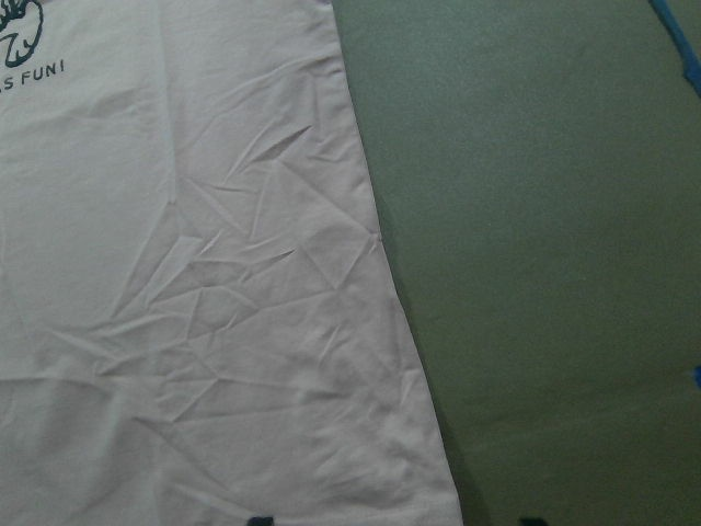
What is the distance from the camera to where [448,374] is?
0.799ft

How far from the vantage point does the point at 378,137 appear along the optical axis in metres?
0.28

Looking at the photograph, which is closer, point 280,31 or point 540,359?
point 540,359

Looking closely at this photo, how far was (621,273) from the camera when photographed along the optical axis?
0.787ft

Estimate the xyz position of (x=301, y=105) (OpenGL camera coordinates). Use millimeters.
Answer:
(-30, 92, -298)

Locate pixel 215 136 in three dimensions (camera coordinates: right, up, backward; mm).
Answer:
(-82, 75, -305)

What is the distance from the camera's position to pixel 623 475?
8.58 inches

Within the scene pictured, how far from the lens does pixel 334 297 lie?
0.26m

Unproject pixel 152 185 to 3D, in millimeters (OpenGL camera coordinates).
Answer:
(-120, 46, -305)

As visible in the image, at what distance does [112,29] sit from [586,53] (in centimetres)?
30.2

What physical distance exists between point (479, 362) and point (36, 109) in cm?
32.6

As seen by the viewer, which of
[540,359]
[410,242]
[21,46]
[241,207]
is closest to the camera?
[540,359]

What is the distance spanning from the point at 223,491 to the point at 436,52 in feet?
0.86

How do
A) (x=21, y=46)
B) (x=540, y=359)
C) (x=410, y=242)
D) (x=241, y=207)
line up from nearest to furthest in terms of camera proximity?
(x=540, y=359) → (x=410, y=242) → (x=241, y=207) → (x=21, y=46)

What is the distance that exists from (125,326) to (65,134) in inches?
5.53

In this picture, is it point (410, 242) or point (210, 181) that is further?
point (210, 181)

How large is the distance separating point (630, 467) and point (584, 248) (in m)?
0.10

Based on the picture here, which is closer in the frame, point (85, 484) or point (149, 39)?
point (85, 484)

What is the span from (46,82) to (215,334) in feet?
0.73

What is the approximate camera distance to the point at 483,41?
28.7cm

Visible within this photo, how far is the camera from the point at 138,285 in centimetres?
28.9

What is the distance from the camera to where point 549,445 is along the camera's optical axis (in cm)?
22.7

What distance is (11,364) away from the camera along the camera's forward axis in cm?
29.2
